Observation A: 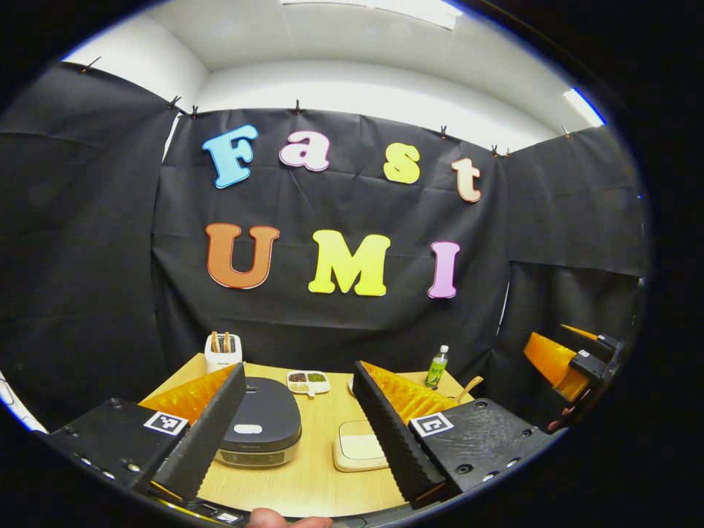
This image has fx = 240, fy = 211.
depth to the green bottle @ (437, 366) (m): 0.709
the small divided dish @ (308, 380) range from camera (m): 0.703
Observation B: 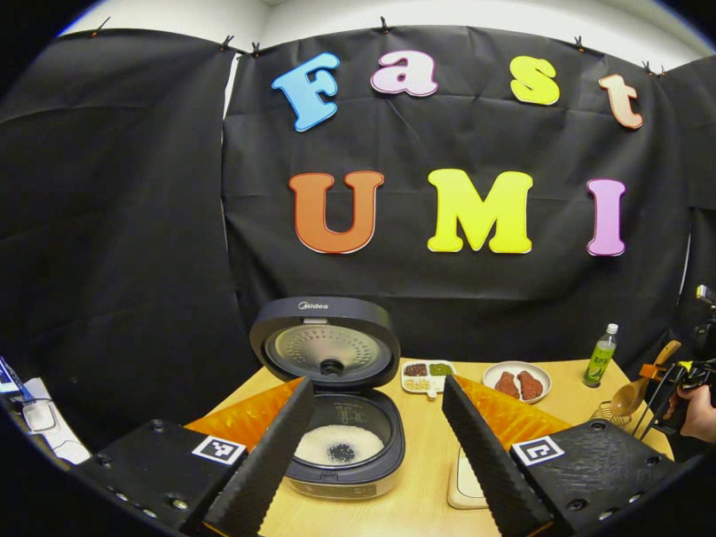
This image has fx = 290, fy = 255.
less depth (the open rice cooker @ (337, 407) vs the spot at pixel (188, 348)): open rice cooker @ (337, 407)
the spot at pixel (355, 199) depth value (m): 0.880
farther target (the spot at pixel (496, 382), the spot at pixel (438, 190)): spot at pixel (438, 190)
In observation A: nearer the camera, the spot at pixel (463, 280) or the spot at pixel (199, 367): spot at pixel (199, 367)
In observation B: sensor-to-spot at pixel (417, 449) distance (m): 0.430
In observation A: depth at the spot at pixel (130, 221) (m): 0.590
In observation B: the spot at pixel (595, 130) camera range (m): 0.586
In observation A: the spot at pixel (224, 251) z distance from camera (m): 0.858
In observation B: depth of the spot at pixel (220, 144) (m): 0.863
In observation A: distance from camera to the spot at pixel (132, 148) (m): 0.497
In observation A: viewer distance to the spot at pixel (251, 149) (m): 0.858
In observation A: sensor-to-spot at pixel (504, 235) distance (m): 1.033
